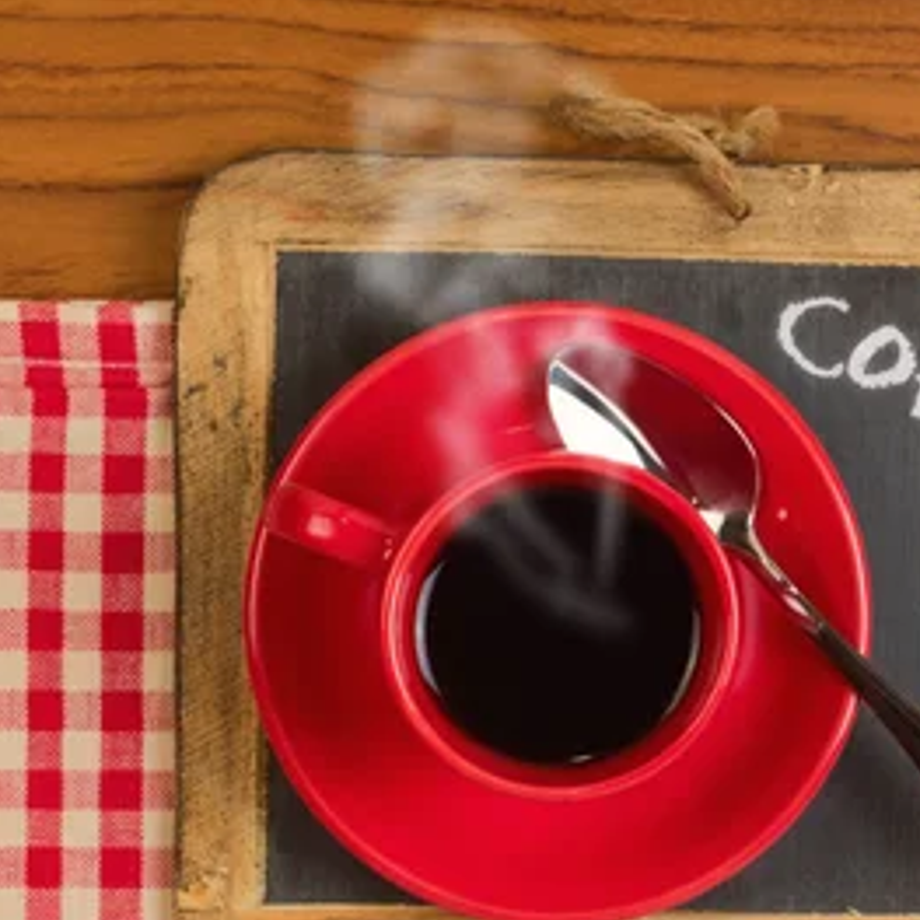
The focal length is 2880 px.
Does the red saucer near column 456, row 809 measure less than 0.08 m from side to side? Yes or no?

No.

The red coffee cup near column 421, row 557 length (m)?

0.108 m.

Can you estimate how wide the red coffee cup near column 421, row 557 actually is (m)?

0.073 m.

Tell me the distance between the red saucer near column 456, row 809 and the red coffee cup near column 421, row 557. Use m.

0.060 m.

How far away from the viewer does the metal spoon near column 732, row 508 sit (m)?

0.648 m.

